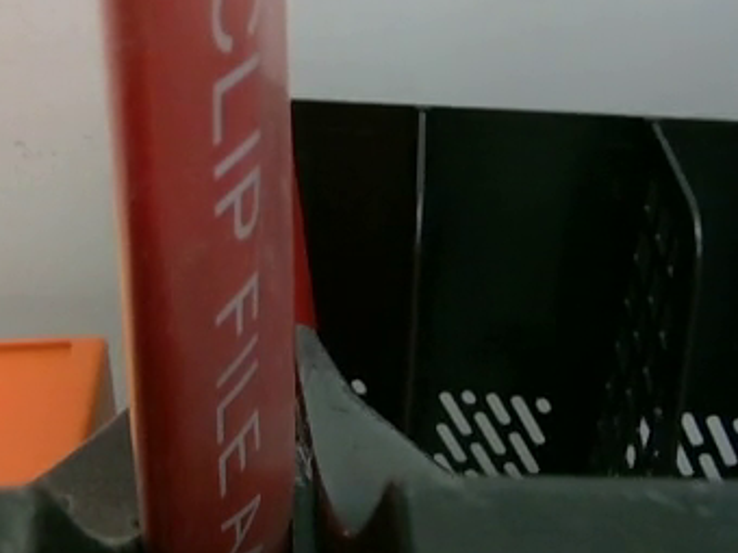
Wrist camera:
Question: Measure pixel (109, 471) to pixel (476, 42), straight line. Use cm.
Answer: 36.9cm.

Question: Pixel (476, 42) — depth (cm)?
Answer: 41.9cm.

Question: How far does pixel (704, 165) lie from the point of view of this shot (cm)?
Answer: 31.6cm.

Question: depth from camera for pixel (689, 163)
Use cm.
Answer: 31.6cm.

Question: the camera and pixel (109, 471) more than 19cm apart?
Answer: No.

Question: How far does pixel (361, 423) lie from the point of view of this shot (cm)?
Answer: 10.2cm.

Question: What is the depth value of pixel (385, 35) (cm)?
Answer: 41.4cm.

Question: What's the depth of pixel (85, 24) in this frame (cm)?
Answer: 39.8cm.

